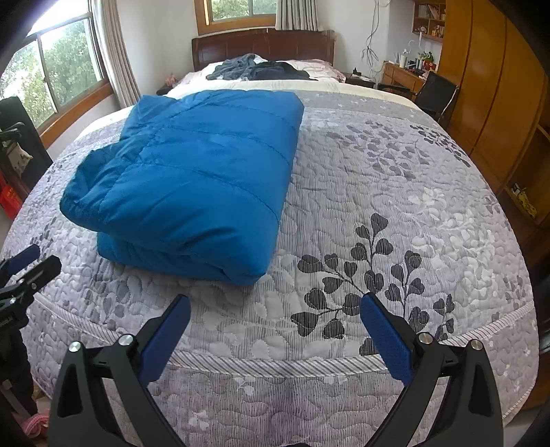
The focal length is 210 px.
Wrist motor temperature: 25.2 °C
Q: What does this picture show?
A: It shows a bedroom seen past black gripper fingers, with blue fabric heaped on a bed that has a grey leaf-patterned cover.
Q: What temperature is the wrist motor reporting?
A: The wrist motor is reporting 25.2 °C.
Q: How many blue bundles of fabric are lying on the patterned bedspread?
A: There is one blue bundle of fabric.
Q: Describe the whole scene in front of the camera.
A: A bed with a grey, leaf-patterned cover fills most of a bedroom, and a large bundle of blue fabric lies on it. Behind it are a dark headboard and windows with pale curtains, with wooden cabinets and a desk area on the right. Black gripper parts reach in from the bottom and left edges.
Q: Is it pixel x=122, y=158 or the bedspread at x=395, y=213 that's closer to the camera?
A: Pixel x=122, y=158.
